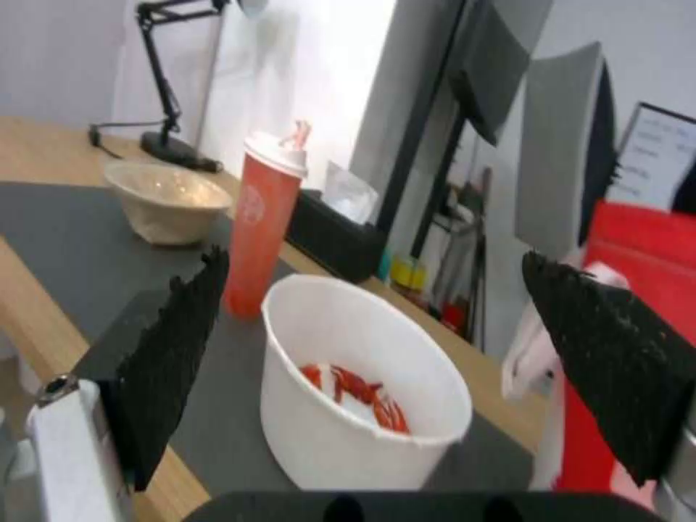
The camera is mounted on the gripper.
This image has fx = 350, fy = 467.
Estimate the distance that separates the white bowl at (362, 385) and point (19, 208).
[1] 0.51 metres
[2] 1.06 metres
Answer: 1
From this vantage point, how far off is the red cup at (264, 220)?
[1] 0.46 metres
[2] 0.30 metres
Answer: 1
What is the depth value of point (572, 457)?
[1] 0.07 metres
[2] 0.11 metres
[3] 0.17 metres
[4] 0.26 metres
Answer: 4
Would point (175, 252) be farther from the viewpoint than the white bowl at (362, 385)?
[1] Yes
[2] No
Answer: 1
